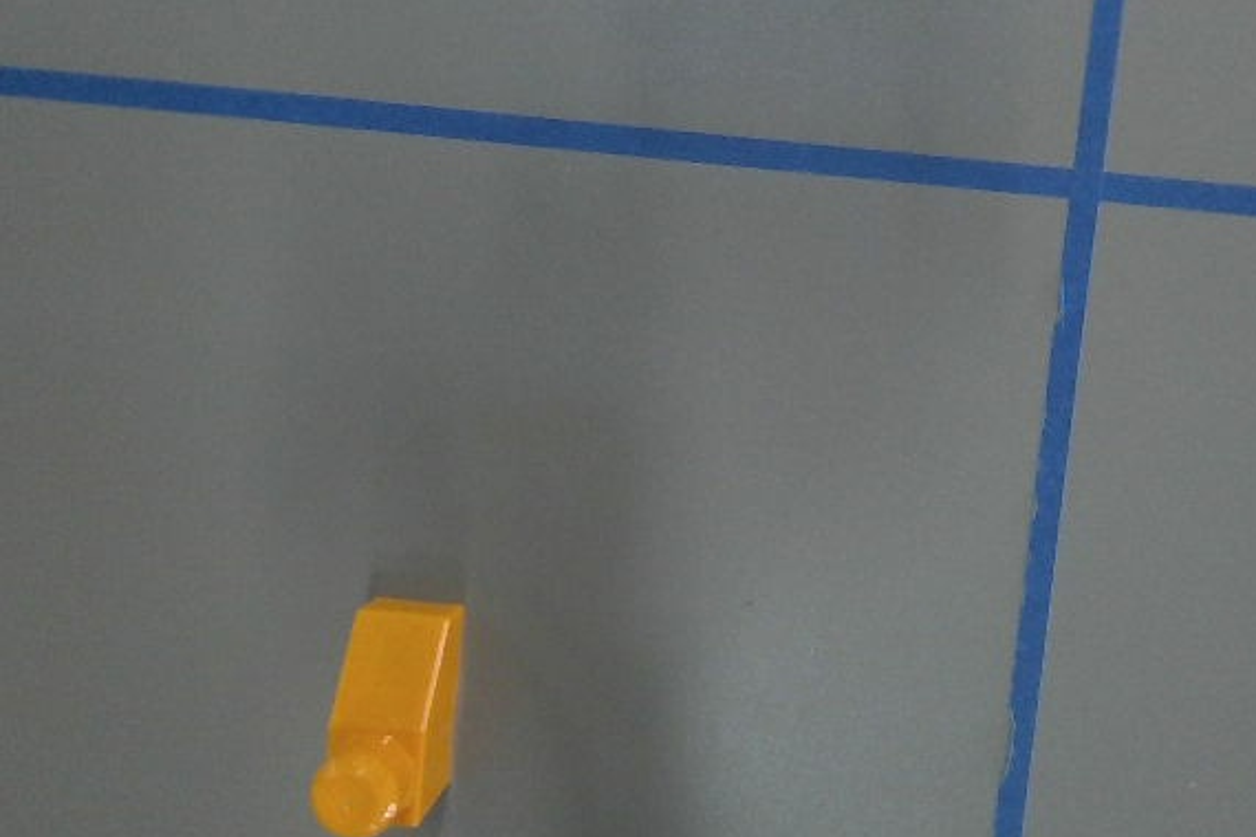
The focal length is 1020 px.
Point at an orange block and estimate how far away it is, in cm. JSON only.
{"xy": [384, 776], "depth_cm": 30.5}
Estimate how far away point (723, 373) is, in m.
0.349
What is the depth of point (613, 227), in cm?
34.7
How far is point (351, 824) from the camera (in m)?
0.303
